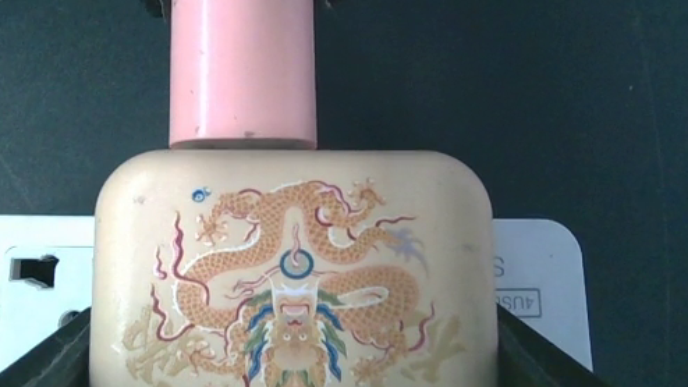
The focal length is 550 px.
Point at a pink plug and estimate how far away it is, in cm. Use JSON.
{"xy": [243, 52], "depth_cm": 9.5}
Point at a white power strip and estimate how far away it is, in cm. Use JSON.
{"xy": [17, 277], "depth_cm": 13.1}
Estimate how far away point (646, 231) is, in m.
0.184
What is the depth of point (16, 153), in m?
0.166
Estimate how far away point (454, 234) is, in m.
0.076
